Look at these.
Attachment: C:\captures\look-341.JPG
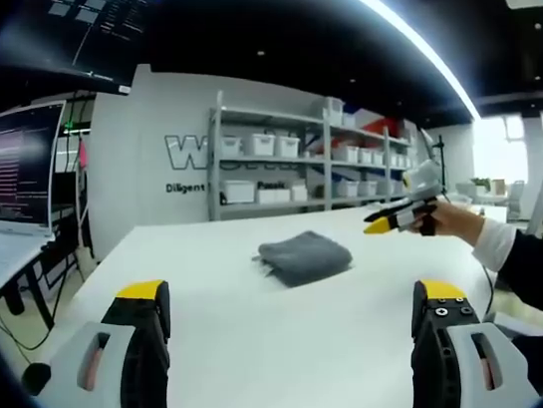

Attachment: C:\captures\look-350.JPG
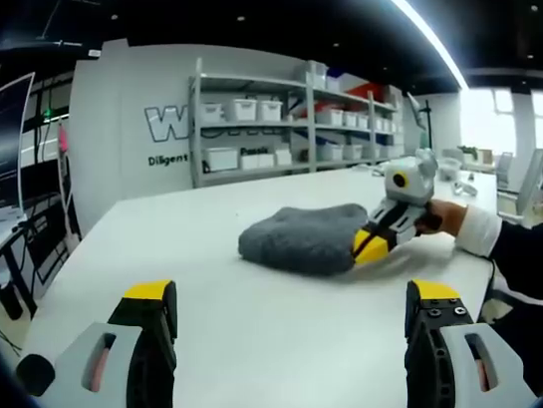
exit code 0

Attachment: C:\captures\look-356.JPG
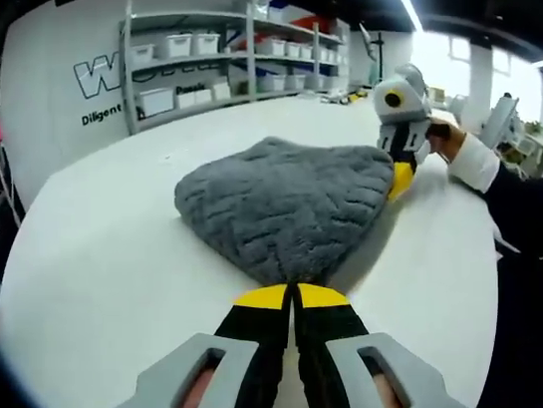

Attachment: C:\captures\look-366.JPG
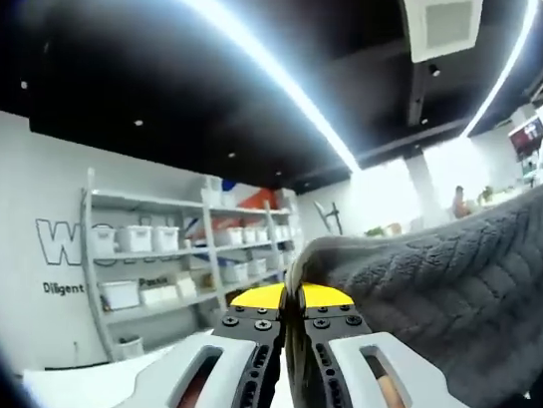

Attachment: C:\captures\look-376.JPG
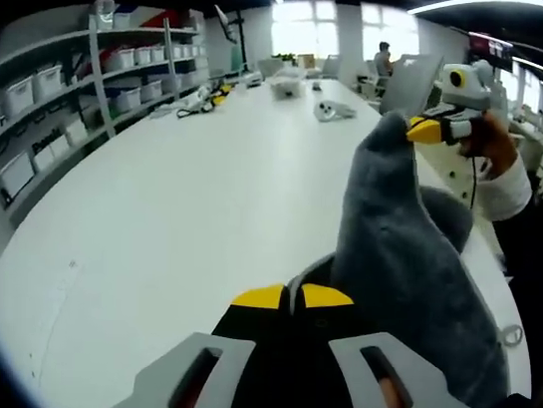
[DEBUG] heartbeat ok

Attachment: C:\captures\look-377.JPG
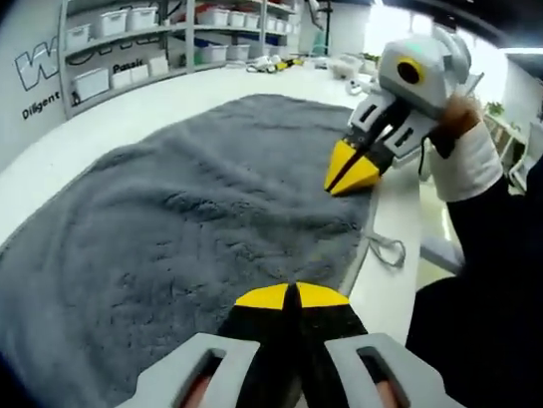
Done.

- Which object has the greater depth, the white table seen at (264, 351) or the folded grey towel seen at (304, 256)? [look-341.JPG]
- Probably the folded grey towel.
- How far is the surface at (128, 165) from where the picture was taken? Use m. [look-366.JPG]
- 2.37 m or so.
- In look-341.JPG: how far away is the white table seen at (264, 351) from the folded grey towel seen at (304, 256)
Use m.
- Looks like 0.25 m.
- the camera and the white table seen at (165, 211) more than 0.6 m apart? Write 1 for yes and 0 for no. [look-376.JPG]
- 0
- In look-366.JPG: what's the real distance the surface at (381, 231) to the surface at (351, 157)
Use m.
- 1.64 m or so.
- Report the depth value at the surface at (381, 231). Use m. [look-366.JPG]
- Roughly 3.64 m from the viewpoint.
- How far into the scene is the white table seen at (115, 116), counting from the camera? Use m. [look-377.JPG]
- Estimated at 0.43 m.
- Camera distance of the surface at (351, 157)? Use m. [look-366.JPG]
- Maybe 4.11 m.
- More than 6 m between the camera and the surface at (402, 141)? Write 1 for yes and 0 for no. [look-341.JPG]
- 0
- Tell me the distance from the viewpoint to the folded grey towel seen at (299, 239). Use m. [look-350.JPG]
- It's about 0.31 m away.
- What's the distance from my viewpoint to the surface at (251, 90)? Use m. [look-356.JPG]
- Looks like 2.36 m.
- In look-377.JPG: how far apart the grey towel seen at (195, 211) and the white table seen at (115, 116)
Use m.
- They're about 0.52 m apart.
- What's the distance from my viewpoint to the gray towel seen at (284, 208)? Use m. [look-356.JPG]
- That's 0.15 m.
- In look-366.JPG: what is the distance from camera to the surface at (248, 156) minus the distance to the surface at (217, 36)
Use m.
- It's 2.25 m farther away.
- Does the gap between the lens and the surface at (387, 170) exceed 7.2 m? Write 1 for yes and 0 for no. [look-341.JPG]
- 0
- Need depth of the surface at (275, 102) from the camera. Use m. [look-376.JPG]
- About 0.80 m from the camera.
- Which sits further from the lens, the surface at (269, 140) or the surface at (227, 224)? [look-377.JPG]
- That's the surface at (269, 140).
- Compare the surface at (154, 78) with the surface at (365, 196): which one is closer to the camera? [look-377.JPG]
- The surface at (365, 196) is nearer.
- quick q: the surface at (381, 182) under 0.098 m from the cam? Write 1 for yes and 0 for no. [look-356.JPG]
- 0
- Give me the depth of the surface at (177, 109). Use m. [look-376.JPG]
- Roughly 0.99 m.
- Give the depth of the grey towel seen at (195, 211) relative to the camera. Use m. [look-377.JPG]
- 0.17 m, roughly.
